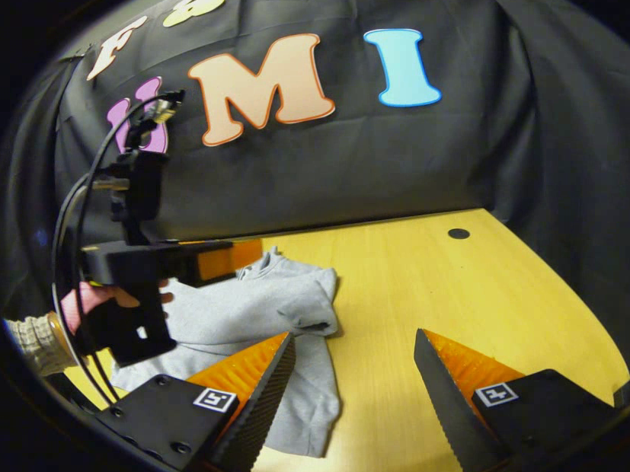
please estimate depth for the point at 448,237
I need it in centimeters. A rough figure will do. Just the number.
50
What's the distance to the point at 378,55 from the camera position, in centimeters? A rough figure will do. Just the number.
49
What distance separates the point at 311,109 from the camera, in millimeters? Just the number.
568
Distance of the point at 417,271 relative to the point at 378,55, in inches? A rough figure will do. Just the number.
26
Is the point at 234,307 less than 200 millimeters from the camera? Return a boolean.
False
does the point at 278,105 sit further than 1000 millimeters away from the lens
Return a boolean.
False
